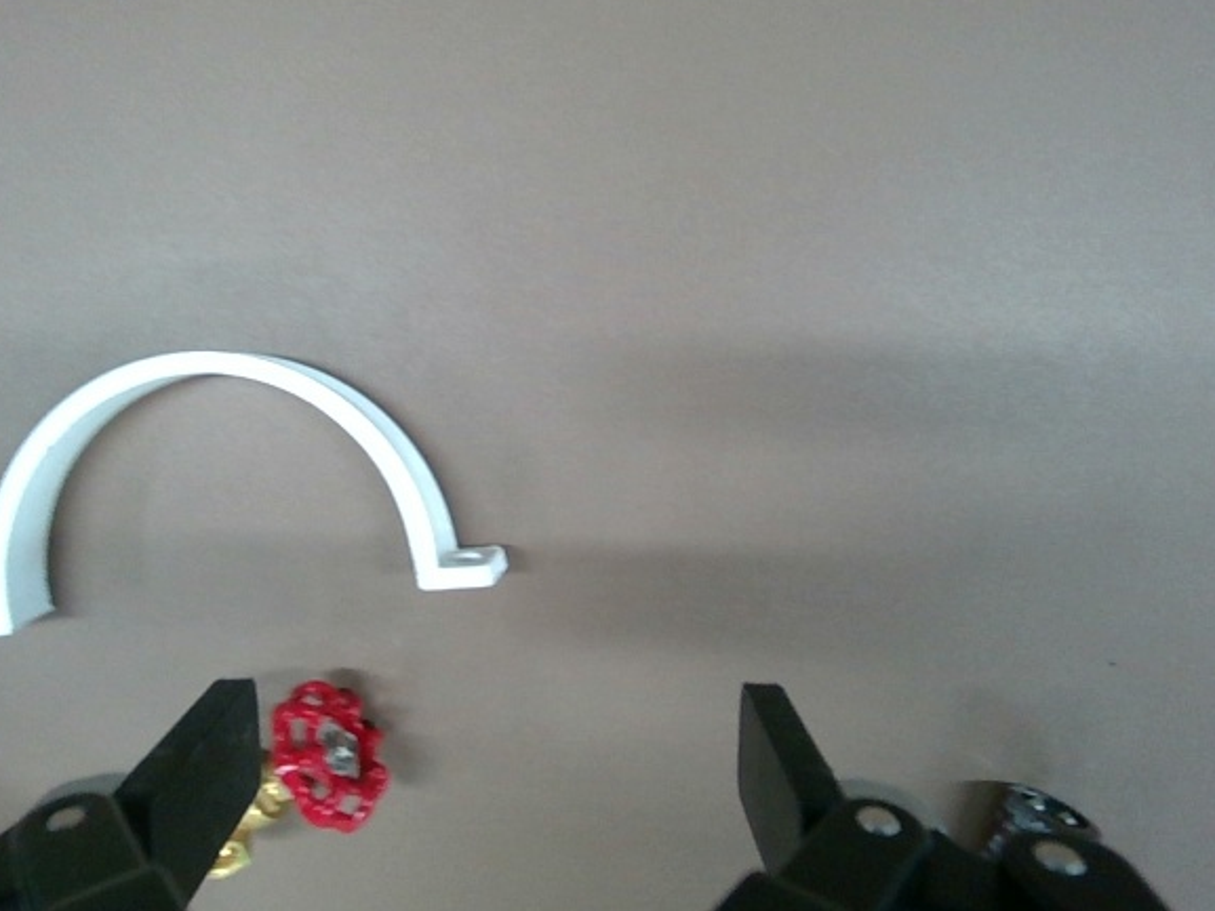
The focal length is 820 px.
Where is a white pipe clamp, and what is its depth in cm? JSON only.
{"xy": [205, 365], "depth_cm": 27.9}
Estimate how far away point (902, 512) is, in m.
0.296
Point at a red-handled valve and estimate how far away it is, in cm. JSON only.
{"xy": [323, 760], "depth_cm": 26.8}
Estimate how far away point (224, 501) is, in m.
0.303
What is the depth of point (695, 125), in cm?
28.6
